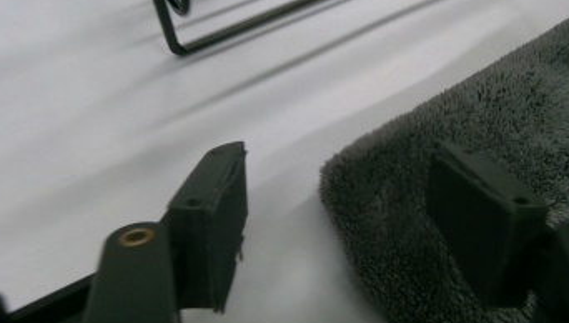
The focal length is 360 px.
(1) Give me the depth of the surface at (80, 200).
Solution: 0.124 m
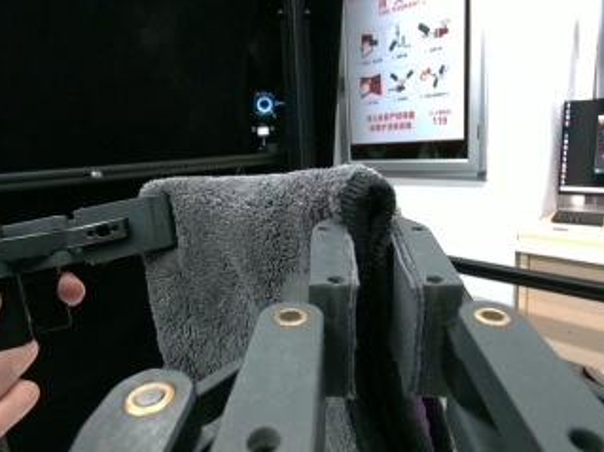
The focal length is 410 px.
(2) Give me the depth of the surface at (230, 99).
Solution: 1.434 m
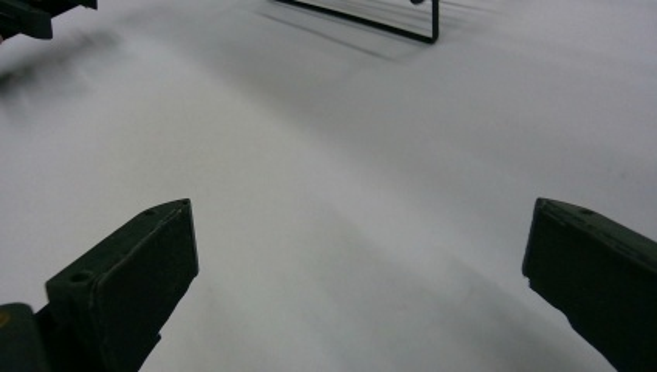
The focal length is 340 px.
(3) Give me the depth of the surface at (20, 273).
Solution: 0.181 m
